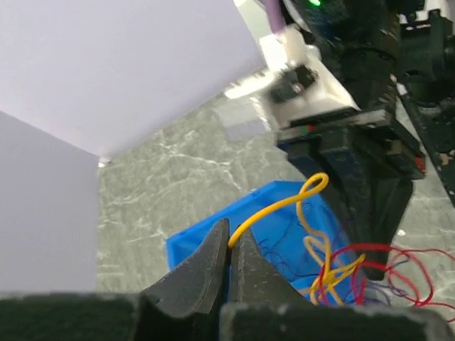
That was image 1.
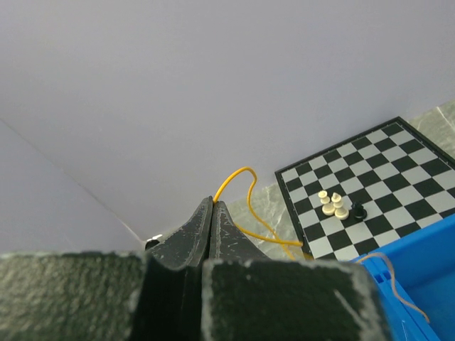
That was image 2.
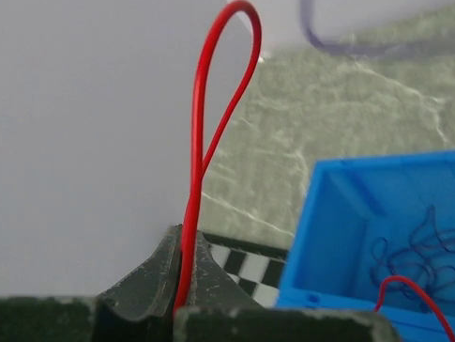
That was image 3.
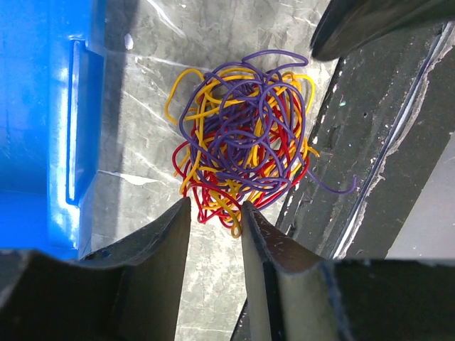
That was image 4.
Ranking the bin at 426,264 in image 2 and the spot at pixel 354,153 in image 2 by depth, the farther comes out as the spot at pixel 354,153 in image 2.
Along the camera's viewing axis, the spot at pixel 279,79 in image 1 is 208 mm out.
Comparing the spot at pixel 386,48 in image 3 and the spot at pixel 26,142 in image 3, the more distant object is the spot at pixel 386,48 in image 3.
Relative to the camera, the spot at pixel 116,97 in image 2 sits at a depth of 554 mm.
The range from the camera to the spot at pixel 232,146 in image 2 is 652 mm.
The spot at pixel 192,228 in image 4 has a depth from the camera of 217 mm.
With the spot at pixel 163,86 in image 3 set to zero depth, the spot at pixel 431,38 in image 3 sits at -97 mm.
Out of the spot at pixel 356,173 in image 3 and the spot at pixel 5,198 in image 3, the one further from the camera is the spot at pixel 5,198 in image 3.
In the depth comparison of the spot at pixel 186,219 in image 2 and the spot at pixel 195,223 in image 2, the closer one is the spot at pixel 195,223 in image 2.
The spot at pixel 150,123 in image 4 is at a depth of 182 mm.
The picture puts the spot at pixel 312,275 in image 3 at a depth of 360 mm.
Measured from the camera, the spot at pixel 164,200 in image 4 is 204 mm away.
